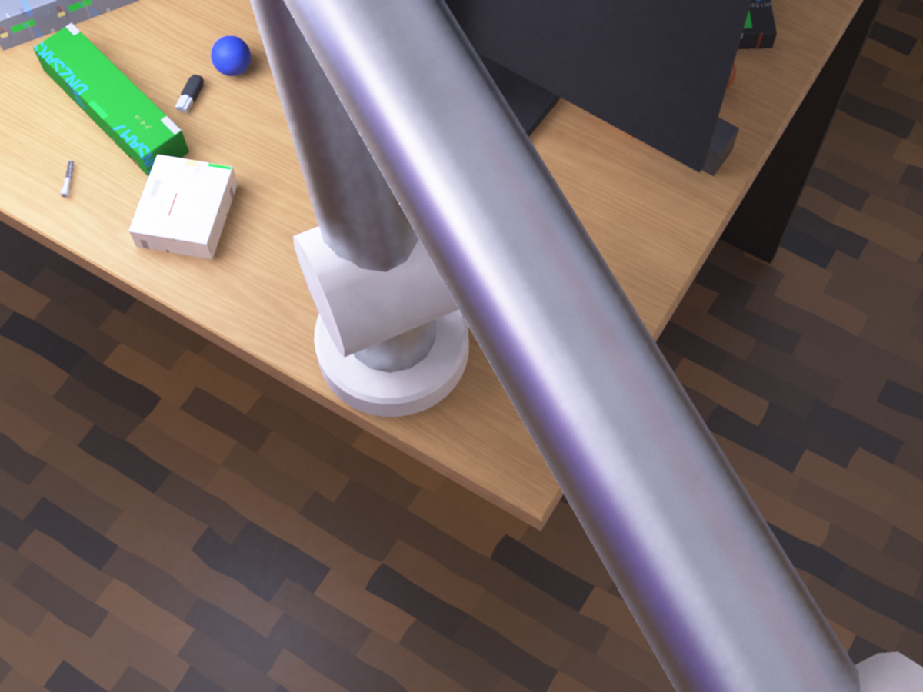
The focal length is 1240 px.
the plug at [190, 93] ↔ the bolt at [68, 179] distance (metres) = 0.15
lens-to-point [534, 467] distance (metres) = 1.06
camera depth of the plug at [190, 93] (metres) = 1.23
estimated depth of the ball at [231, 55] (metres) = 1.22
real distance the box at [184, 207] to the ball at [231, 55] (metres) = 0.18
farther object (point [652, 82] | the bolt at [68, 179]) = bolt at [68, 179]
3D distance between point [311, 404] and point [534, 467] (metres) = 0.82
